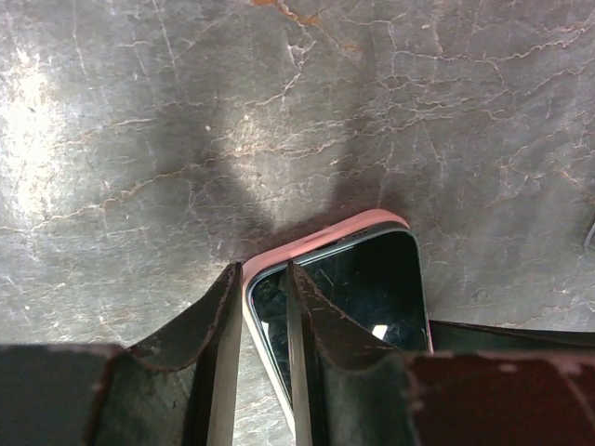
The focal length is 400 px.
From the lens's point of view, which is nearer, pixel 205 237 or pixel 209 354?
pixel 209 354

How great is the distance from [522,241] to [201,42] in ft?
0.59

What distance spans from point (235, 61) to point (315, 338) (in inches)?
3.71

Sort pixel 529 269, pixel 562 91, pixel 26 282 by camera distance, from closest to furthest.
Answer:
pixel 26 282
pixel 562 91
pixel 529 269

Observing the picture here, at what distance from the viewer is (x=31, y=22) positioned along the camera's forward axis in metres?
0.11

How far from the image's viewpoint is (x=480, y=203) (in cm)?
19.1

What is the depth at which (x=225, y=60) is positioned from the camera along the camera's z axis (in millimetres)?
130

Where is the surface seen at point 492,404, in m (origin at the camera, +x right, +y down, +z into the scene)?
(0.015, 0.014, 0.032)

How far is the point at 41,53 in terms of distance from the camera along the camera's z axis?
11.2 centimetres

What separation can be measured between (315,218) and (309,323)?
7.8 centimetres

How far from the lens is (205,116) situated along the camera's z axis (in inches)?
5.29

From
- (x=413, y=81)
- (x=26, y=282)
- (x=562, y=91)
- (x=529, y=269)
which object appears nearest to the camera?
(x=26, y=282)

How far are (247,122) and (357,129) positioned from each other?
4.3 centimetres

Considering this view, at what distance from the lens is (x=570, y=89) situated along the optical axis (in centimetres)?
18.3

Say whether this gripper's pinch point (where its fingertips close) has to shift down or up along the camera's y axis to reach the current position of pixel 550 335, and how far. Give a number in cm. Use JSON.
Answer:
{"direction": "down", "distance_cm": 2.8}

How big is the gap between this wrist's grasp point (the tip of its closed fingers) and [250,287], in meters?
0.009

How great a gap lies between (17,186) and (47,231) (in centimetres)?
1.8

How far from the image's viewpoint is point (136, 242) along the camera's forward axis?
0.469ft

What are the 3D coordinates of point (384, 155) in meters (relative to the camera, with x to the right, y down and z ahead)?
(0.034, -0.027, 0.164)

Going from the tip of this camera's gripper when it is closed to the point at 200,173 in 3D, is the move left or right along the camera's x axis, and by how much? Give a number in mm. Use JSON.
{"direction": "left", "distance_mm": 22}

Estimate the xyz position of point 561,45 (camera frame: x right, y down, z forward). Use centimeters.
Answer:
(10.9, -7.4, 17.2)

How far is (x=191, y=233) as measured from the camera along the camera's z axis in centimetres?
14.9

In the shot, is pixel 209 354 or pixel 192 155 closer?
pixel 209 354

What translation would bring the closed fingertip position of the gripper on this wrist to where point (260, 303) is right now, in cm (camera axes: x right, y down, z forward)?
(-0.2, 1.2, 0.7)

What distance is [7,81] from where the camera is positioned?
0.11m

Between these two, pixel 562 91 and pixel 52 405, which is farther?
pixel 562 91

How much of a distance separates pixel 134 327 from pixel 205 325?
8.4 centimetres
